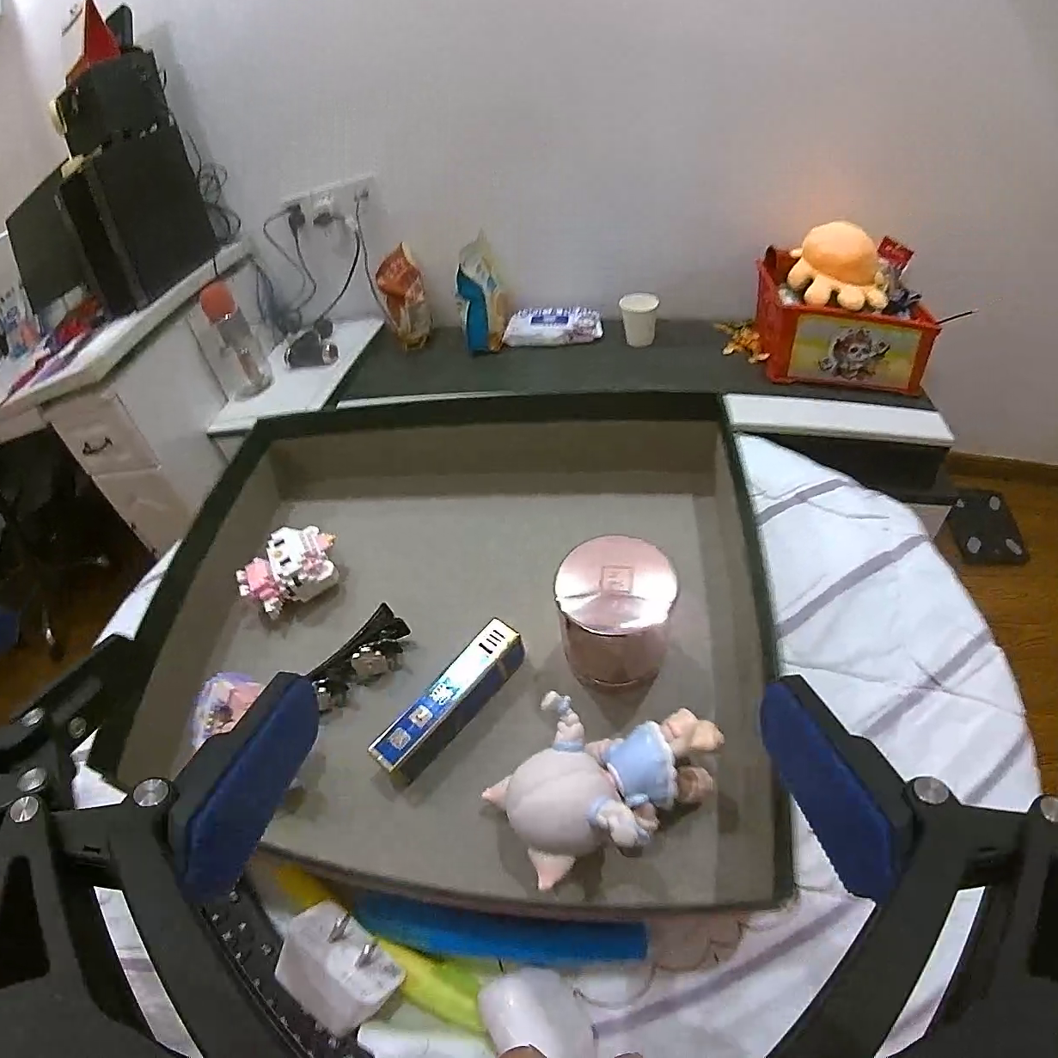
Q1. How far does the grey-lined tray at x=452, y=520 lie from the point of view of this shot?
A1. ~299 millimeters

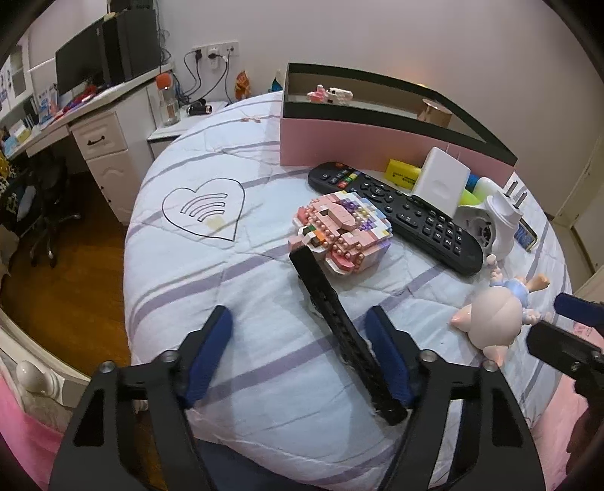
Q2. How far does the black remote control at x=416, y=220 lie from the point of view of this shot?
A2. ~150 millimeters

